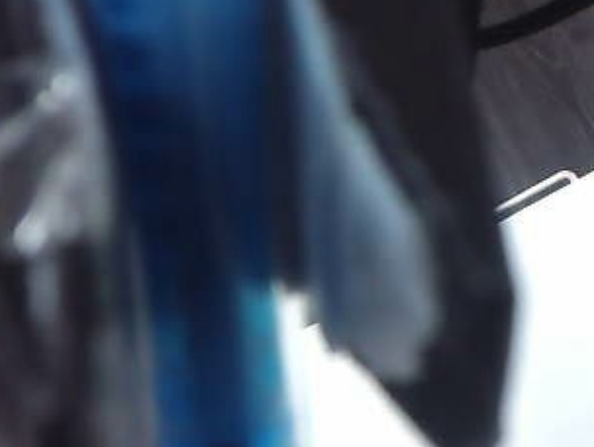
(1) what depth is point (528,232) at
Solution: roughly 58.8 cm
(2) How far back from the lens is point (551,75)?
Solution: roughly 150.5 cm
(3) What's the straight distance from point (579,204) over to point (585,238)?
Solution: roughly 2.7 cm
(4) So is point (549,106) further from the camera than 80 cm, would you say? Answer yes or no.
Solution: yes
